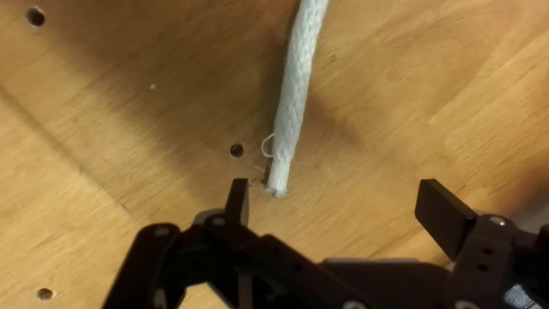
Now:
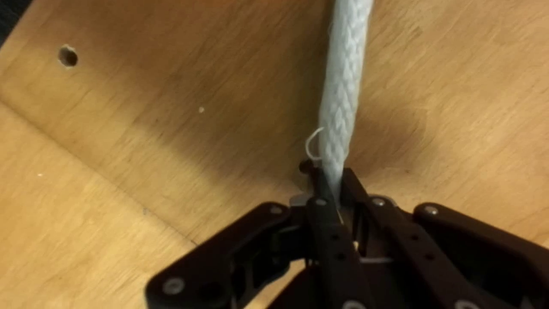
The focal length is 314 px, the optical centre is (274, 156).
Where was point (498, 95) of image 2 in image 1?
[386, 117]
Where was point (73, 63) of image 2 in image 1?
[39, 24]
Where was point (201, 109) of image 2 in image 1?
[152, 86]
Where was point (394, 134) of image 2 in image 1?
[309, 134]
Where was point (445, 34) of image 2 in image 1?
[353, 64]
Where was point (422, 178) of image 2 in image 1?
[327, 174]
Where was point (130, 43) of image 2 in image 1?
[97, 18]
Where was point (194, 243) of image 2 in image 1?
[124, 208]
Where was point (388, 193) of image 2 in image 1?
[299, 183]
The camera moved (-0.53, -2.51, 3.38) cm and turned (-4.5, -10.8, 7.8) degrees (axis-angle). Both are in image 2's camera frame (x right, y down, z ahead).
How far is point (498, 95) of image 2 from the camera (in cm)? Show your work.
Same point in image 1: (386, 117)
Lens distortion: small
Corrected for the turn = (386, 117) rotated by (4.5, 10.8, -7.8) degrees = (452, 66)
Parallax in x = 452 − 498 = -46 px
Pixels from centre = 452 − 274 = 178 px
Depth = (focal length × move right − pixels from centre × move ahead) / parallax = (314 × (-0.53) − 178 × 3.38) / (-46) = (-166.42 − 601.64) / (-46) = -768.06 / (-46) = 16.7 cm
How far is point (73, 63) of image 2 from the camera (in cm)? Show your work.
Same point in image 1: (39, 24)
Lens distortion: small
Corrected for the turn = (39, 24) rotated by (4.5, 10.8, -7.8) degrees = (100, 38)
Parallax in x = 100 − 73 = 27 px
Pixels from centre = 100 − 274 = -174 px
Depth = (focal length × move right − pixels from centre × move ahead) / parallax = (314 × (-0.53) − (-174) × 3.38) / 27 = (-166.42 − (-588.12)) / 27 = 421.7 / 27 = 15.6 cm
